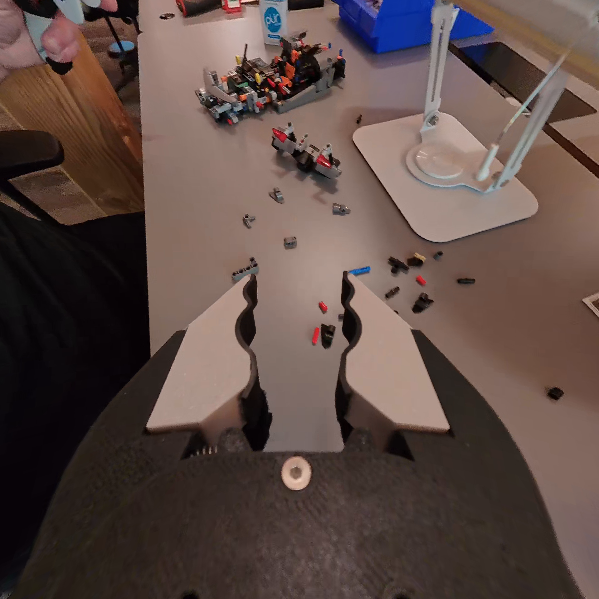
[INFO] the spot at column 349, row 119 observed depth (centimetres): 39.4
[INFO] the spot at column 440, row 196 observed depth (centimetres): 31.7
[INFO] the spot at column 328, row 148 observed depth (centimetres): 29.6
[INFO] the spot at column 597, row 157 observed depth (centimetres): 35.0
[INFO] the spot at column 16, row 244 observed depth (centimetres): 22.4
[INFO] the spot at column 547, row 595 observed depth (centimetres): 3.8
